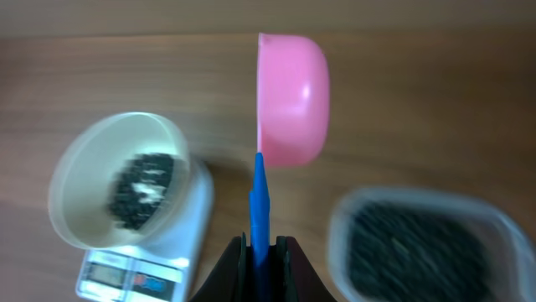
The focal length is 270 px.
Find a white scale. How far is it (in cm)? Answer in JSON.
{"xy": [132, 273], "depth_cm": 34.8}
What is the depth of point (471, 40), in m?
0.398
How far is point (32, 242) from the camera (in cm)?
42.4
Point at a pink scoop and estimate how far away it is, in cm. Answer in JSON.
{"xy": [293, 75], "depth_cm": 12.7}
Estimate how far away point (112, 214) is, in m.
0.361
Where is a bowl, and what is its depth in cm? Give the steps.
Pixel: (129, 134)
Endpoints: (118, 114), (118, 245)
Size in the image = 245 - 114 = 131 px
Actual size ≈ 16.3 cm
Depth = focal length * actual size / size in the image = 270 * 16.3 / 131 = 33.6 cm
